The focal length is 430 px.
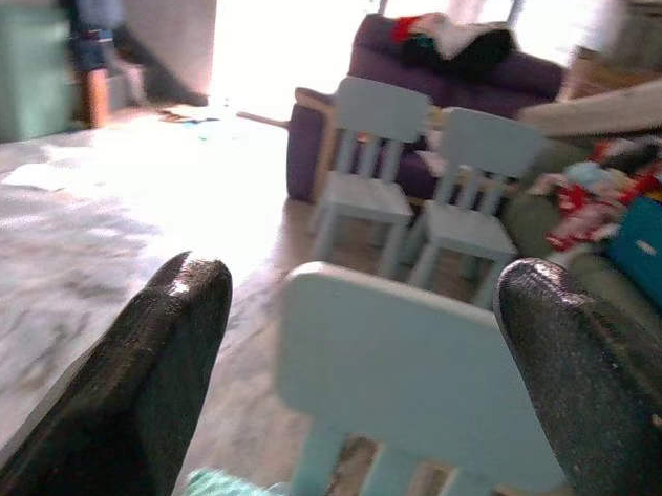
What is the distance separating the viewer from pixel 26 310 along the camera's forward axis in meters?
1.09

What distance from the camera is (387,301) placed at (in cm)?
39.9

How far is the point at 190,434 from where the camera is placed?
82mm

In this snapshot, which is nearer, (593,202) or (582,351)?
(582,351)

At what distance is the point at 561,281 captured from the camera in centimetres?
8.7

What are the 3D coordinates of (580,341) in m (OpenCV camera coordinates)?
(0.043, 0.016, 0.072)

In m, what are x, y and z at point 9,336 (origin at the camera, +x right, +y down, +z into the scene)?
(-0.768, 0.211, 1.024)

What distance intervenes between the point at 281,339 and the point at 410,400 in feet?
0.48

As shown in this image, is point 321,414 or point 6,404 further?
point 6,404

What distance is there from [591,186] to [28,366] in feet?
4.96

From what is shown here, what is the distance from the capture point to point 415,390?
1.400ft

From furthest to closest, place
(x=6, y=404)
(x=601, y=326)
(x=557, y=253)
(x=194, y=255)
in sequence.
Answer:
(x=557, y=253), (x=6, y=404), (x=194, y=255), (x=601, y=326)

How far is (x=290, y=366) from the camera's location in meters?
0.45

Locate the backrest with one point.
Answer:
[406, 374]

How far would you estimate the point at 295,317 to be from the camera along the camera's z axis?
0.43 metres

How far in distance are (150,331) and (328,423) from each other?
442mm

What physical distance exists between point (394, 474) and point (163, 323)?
0.50 meters

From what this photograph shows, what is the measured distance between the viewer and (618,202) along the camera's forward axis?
43.89 inches
